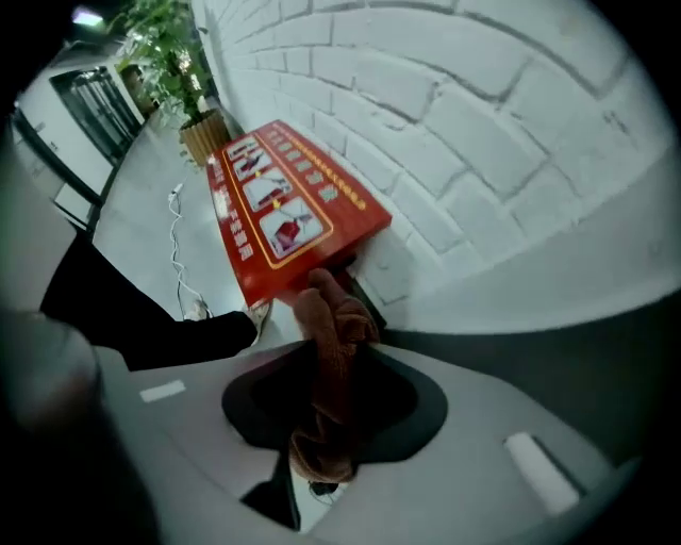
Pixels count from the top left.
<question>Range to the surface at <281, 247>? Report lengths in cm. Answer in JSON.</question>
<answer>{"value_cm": 16.7}</answer>
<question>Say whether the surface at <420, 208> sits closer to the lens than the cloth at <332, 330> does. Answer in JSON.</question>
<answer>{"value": false}</answer>
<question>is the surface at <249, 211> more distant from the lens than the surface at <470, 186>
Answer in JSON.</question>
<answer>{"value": true}</answer>
